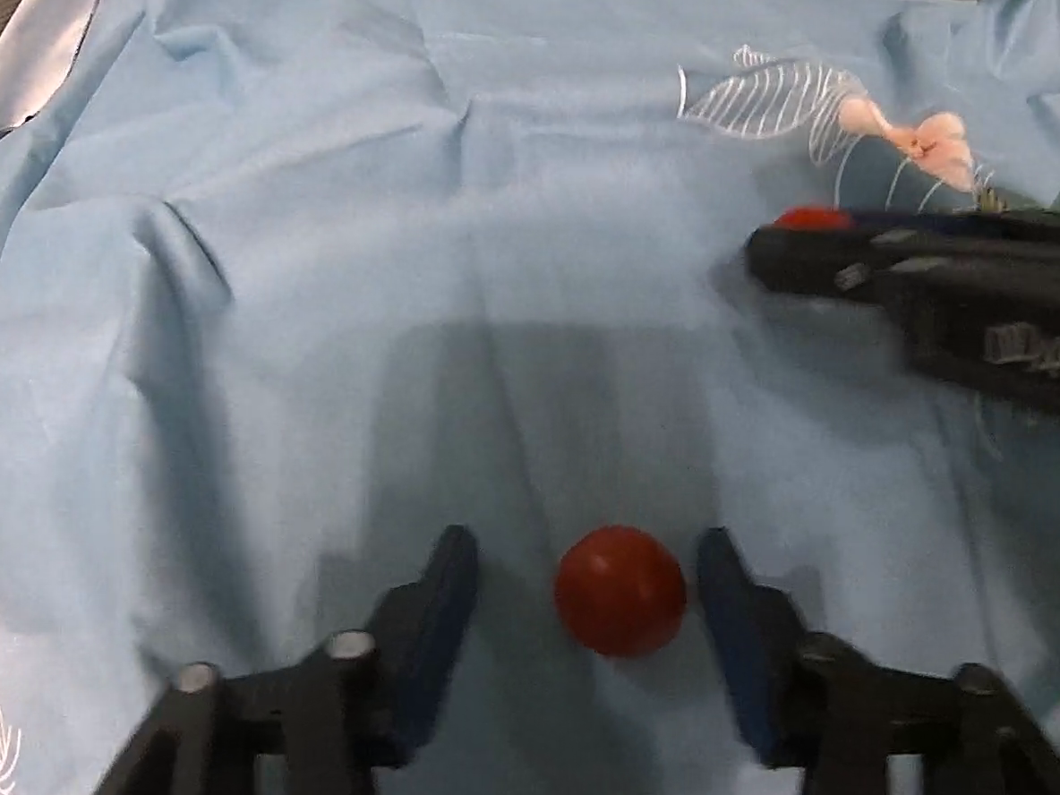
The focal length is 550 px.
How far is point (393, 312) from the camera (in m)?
0.152
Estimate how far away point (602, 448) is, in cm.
14.2
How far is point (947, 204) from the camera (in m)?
0.171
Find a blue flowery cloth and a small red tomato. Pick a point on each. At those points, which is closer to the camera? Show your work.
Blue flowery cloth: at (393, 183), depth ≈ 15.9 cm
Small red tomato: at (617, 583), depth ≈ 10.5 cm
Comparison: 10.5 < 15.9
Answer: small red tomato
